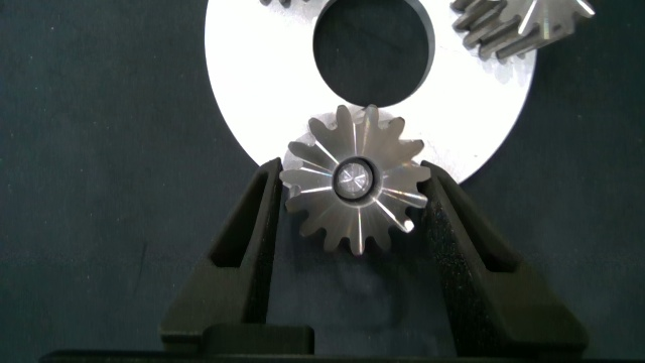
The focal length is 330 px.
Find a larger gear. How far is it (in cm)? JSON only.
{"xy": [355, 179], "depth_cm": 11.0}
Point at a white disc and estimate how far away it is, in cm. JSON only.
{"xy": [460, 111], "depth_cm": 14.2}
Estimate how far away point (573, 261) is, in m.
0.16
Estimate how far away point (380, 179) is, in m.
0.11
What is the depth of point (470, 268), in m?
0.08
